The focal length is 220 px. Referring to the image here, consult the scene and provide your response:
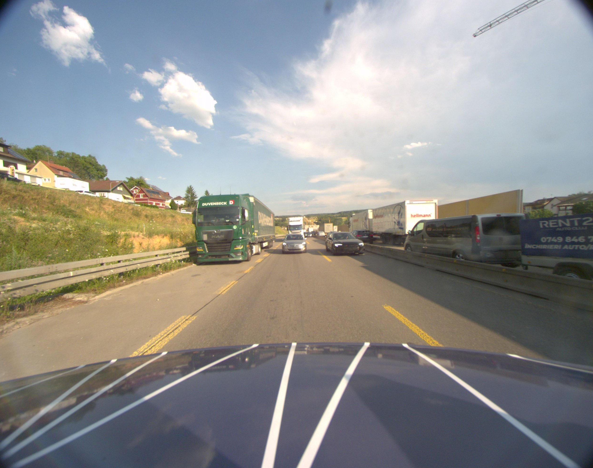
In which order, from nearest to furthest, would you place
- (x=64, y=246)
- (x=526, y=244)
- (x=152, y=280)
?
1. (x=526, y=244)
2. (x=152, y=280)
3. (x=64, y=246)

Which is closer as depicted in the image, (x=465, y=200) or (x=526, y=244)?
(x=526, y=244)

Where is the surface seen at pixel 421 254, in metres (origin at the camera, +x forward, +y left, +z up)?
(10.02, -5.78, -0.95)

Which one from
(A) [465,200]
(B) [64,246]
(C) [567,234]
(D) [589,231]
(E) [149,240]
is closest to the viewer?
(D) [589,231]

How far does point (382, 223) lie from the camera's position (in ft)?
71.2

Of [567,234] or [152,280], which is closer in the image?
[567,234]

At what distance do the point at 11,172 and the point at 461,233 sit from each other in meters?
65.8

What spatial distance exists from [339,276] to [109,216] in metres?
38.9

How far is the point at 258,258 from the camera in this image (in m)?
14.0

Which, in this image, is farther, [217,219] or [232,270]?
[217,219]

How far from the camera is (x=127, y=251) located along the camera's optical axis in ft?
39.0

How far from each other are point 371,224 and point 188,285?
2239 cm

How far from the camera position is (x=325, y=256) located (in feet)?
45.6

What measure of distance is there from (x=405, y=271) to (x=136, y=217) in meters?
46.0

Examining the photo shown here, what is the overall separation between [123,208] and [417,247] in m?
47.7

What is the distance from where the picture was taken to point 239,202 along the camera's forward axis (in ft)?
36.2

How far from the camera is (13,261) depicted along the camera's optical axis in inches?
248

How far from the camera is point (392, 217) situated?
19500 millimetres

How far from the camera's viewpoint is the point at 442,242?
8.48m

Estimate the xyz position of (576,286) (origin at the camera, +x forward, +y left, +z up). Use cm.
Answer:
(574, -739, -138)

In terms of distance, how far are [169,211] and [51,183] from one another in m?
24.1

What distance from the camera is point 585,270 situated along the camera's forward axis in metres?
4.61

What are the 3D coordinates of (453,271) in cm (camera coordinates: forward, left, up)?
(680, -494, -119)
